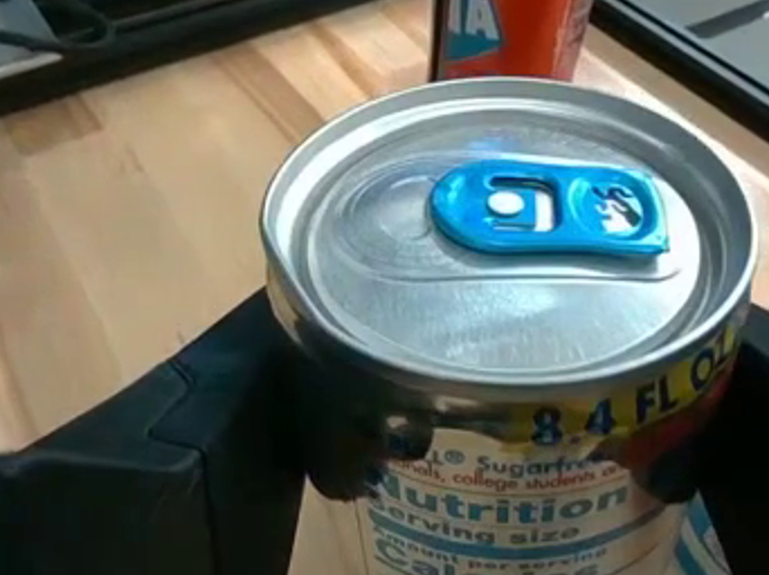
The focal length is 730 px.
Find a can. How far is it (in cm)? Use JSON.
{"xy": [509, 326], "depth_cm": 7.2}
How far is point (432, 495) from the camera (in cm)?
7.4
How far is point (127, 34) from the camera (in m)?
0.379
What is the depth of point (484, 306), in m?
0.074
